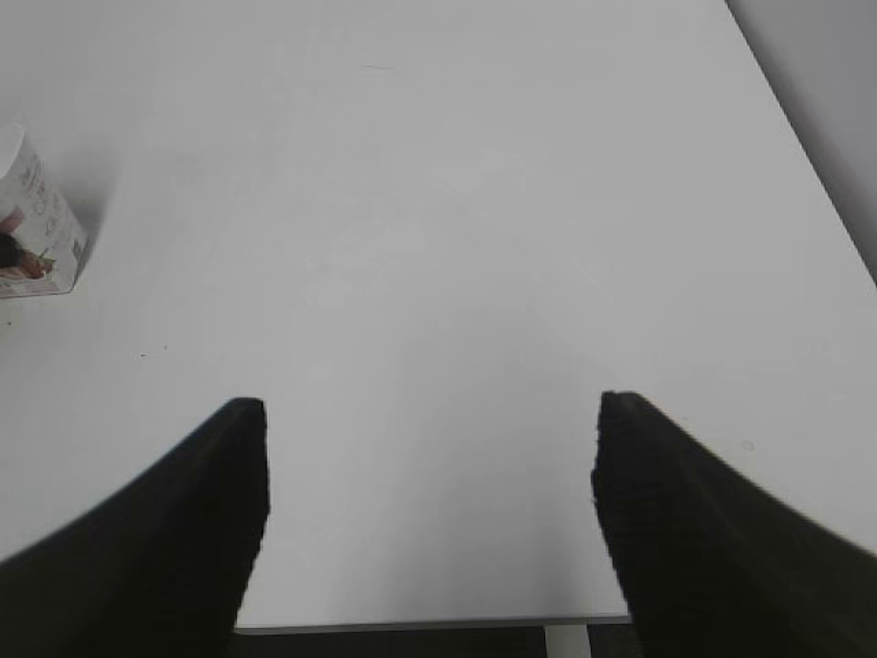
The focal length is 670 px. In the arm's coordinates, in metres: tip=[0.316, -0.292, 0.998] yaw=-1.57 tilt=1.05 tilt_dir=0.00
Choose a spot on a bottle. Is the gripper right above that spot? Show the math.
Bottle: at (33, 226)
Spot straight below the gripper: (429, 656)
Offset right in the picture ~ -0.228 m
Offset up in the picture ~ 0.221 m
Picture right, in the arm's axes = (cos(yaw), sin(yaw)) = (cos(-1.57), sin(-1.57)) = (0.001, -1.000)
Picture up, in the arm's axes = (-sin(yaw), cos(yaw)) = (1.000, 0.001)
Move = offset right * picture right + offset up * picture up = -0.228 * (0.001, -1.000) + 0.221 * (1.000, 0.001) = (0.221, 0.228) m
New position = tip + move = (0.316, -0.292) + (0.221, 0.228) = (0.537, -0.064) m
Length of the move = sqrt(0.221**2 + 0.228**2) = 0.318 m
Lined up (within 0.02 m)? 0.318 >= 0.02, so no
